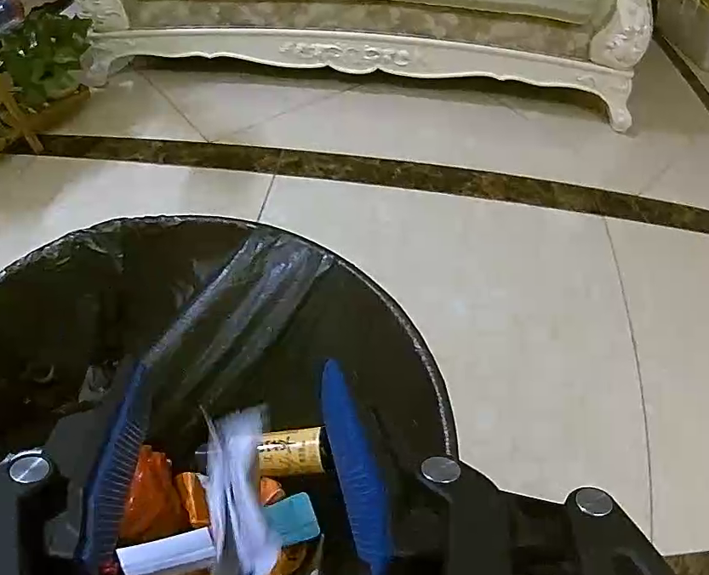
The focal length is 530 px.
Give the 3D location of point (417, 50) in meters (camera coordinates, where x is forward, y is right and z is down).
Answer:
(1.259, 0.184, -0.600)

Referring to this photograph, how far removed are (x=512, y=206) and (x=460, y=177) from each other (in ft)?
0.46

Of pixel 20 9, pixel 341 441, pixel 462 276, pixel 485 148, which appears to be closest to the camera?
pixel 341 441

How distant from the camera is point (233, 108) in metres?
1.31

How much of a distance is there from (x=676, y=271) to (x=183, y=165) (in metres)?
1.16

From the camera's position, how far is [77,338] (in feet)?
0.94

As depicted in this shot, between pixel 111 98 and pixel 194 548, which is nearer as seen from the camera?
pixel 194 548

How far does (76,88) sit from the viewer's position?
1181 mm

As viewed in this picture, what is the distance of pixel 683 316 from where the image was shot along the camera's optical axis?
0.93 metres

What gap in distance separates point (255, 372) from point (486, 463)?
59.1 centimetres

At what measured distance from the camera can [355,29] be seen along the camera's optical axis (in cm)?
123.2

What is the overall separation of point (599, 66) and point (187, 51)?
3.751 feet

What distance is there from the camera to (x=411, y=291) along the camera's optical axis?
95.4cm

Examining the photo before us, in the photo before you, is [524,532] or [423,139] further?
[423,139]

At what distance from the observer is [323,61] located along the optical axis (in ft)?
4.29

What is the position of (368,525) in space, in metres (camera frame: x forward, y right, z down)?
(0.077, 0.004, 0.037)

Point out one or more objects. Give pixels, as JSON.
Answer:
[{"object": "white snack wrapper", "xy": [241, 492]}]

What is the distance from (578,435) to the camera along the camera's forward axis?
77.4 centimetres
